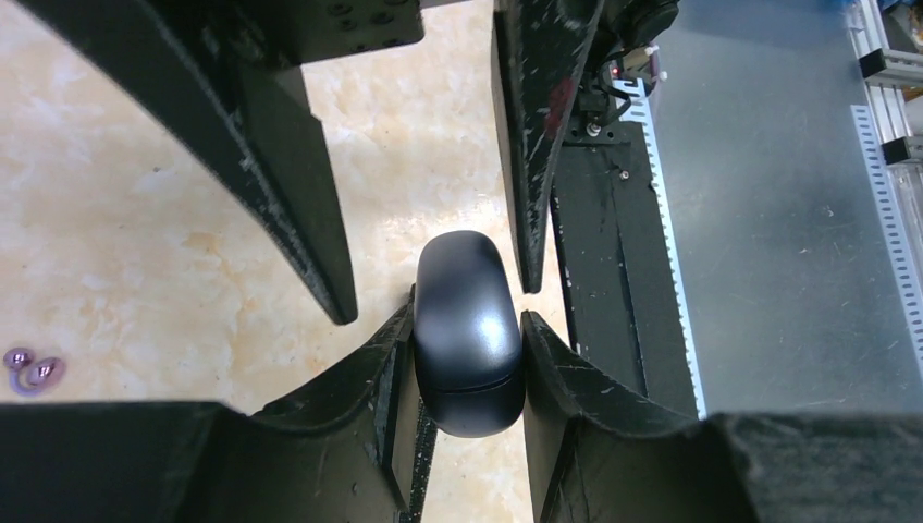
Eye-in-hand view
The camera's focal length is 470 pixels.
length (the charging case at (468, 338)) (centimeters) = 5.8
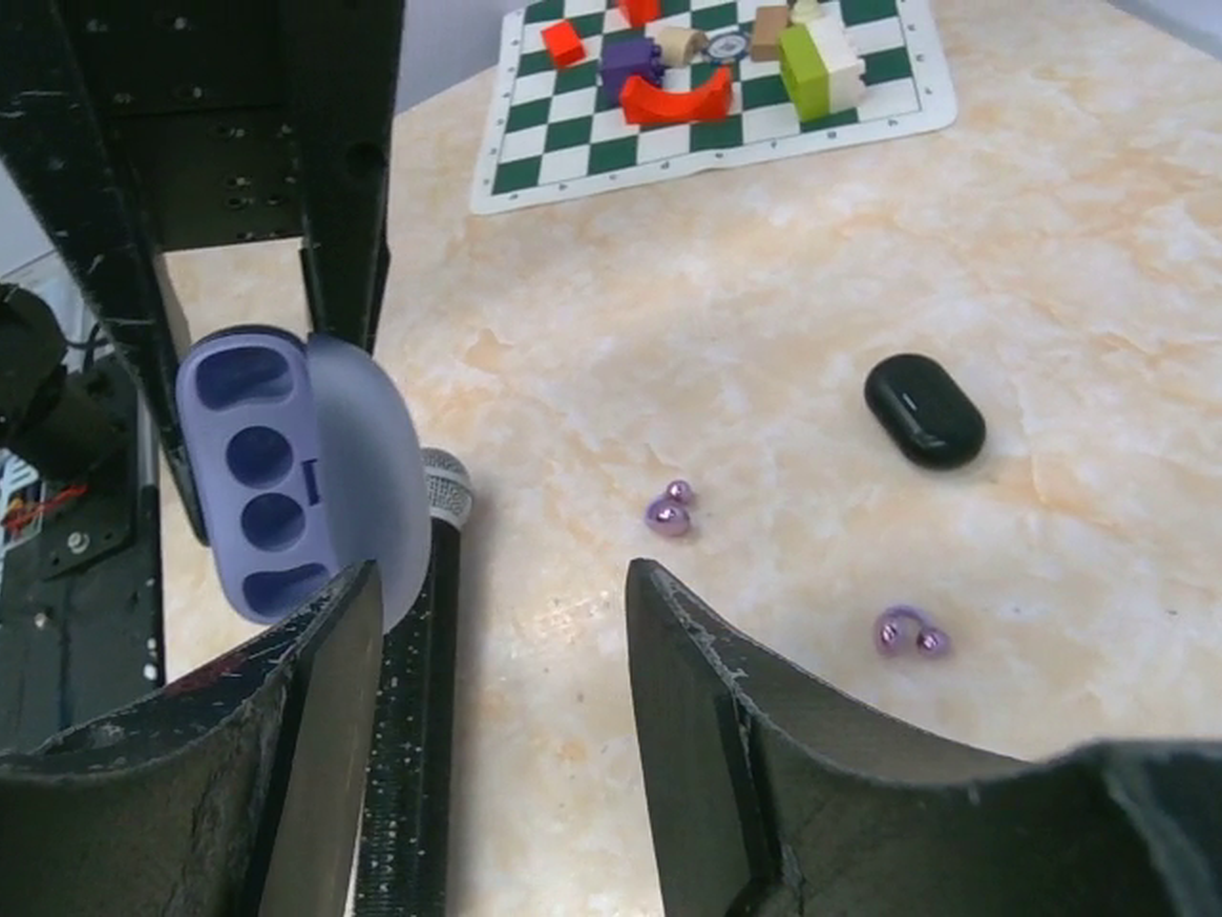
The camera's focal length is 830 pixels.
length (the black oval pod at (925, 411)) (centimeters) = 6.6
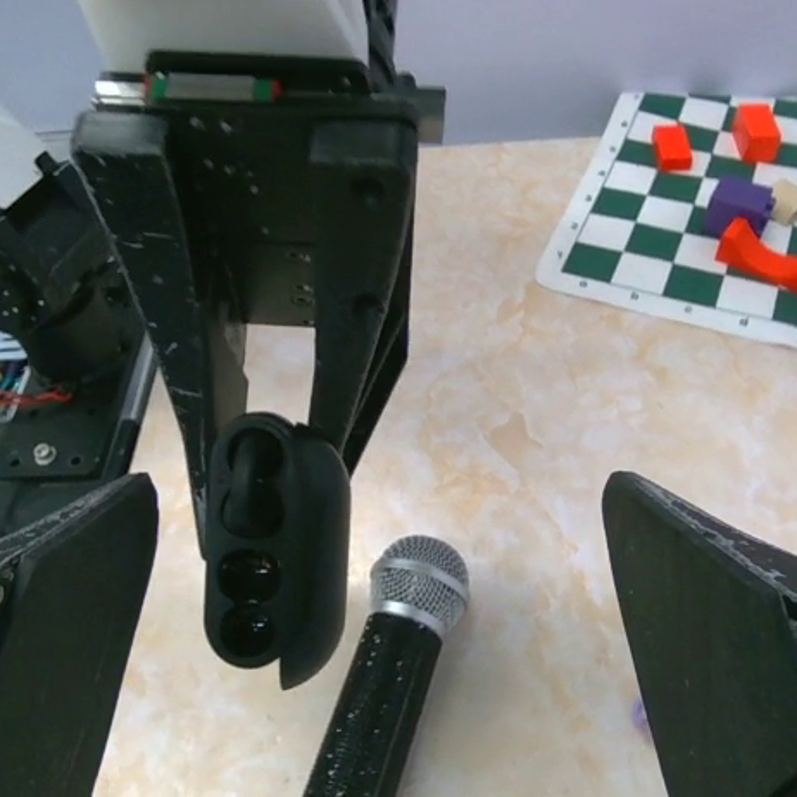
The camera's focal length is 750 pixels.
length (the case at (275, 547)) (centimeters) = 6.3
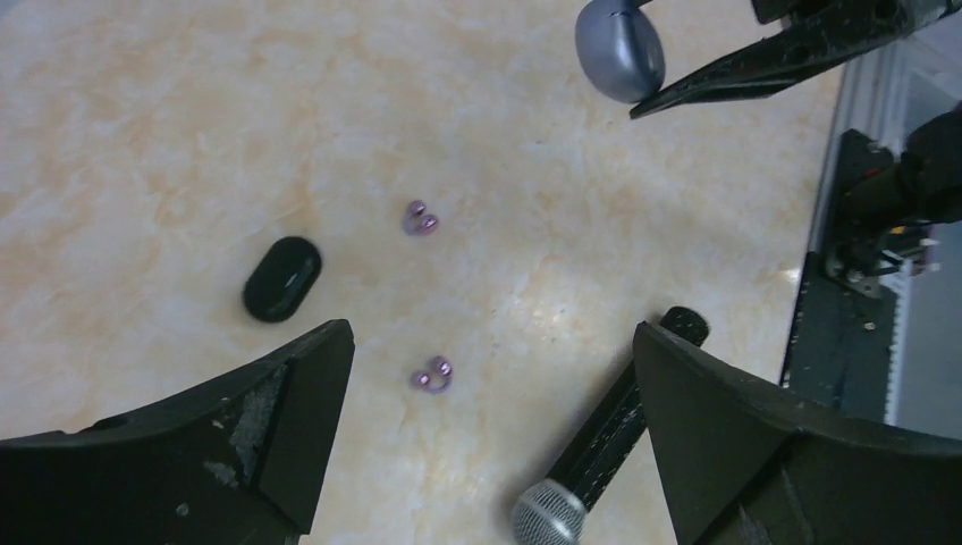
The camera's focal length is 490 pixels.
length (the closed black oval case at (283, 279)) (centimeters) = 6.5
